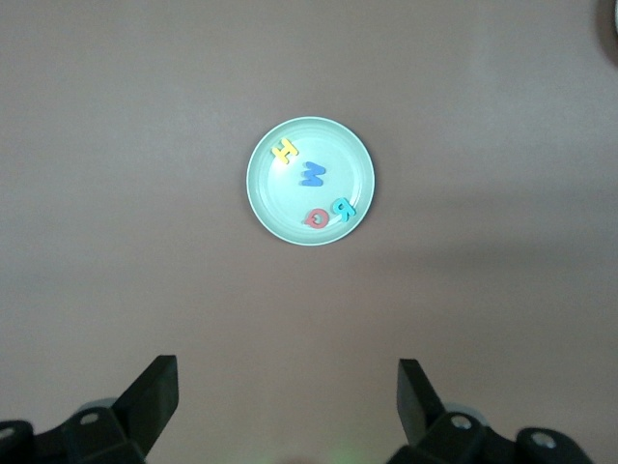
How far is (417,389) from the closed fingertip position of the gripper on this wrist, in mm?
61

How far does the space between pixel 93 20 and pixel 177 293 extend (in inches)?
17.76

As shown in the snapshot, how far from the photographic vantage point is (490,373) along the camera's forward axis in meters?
0.660

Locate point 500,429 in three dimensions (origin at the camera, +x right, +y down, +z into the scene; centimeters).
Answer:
(34.6, 35.4, 67.9)

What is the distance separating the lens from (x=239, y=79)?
0.582m

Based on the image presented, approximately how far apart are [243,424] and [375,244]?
0.418 m

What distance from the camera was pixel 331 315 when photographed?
650 mm

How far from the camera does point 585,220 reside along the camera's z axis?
60.4 centimetres

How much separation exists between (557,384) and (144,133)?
83.0cm

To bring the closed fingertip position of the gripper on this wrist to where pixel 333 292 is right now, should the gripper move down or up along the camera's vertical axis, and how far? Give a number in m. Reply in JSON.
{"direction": "down", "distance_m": 0.034}

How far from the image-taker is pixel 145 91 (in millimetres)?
590

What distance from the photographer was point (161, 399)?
136 millimetres

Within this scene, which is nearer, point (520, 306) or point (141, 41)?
point (141, 41)

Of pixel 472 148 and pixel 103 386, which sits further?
pixel 103 386

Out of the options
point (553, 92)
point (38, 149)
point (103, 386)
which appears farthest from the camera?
point (103, 386)

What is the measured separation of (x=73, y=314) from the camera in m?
0.666

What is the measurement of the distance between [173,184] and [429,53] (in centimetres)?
45.3

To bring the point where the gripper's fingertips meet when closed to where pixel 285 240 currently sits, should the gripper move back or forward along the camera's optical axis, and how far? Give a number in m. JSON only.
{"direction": "forward", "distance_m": 0.439}

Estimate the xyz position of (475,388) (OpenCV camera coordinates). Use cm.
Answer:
(29.3, 27.2, 66.6)

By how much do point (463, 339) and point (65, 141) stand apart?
2.462ft

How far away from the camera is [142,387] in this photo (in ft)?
0.406

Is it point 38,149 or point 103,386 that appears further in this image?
point 103,386

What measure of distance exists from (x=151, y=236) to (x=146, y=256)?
1.47 inches

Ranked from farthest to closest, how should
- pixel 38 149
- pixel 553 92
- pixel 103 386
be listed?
pixel 103 386 → pixel 38 149 → pixel 553 92

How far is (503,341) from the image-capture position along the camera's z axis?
648mm

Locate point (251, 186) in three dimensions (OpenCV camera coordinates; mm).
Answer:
(-95, -79, 590)

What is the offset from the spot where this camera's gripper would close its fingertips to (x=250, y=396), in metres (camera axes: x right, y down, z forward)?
(-0.103, 0.232, 0.520)
